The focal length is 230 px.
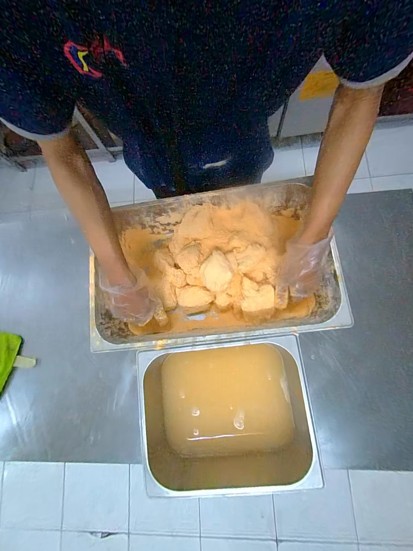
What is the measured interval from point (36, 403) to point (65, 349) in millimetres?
154

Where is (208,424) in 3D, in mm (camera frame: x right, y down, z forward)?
(4, 329, 504)

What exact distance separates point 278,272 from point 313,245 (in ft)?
0.31

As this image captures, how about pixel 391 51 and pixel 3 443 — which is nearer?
pixel 391 51

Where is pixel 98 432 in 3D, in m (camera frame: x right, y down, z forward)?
(-0.278, 0.404, 0.588)

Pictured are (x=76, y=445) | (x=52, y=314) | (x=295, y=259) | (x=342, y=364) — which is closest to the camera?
(x=295, y=259)

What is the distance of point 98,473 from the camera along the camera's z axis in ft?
4.49

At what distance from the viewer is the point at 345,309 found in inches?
17.16

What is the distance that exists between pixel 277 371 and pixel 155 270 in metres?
0.40

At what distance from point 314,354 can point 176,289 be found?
38.4cm

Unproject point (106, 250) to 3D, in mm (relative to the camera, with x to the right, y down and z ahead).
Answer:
(-202, -50, 460)

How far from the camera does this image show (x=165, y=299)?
0.58 m

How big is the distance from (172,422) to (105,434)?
0.682ft

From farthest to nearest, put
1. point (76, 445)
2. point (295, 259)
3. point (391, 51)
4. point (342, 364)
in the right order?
point (76, 445) → point (342, 364) → point (295, 259) → point (391, 51)

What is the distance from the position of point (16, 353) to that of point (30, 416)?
0.18 m

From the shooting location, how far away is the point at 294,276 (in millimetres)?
454

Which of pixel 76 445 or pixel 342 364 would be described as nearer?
pixel 342 364

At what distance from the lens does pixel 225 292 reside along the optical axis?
546mm

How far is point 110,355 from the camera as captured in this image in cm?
62.6

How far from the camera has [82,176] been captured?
416 mm

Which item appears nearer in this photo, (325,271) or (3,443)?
(325,271)

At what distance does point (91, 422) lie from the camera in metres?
0.60

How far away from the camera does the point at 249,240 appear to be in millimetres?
552
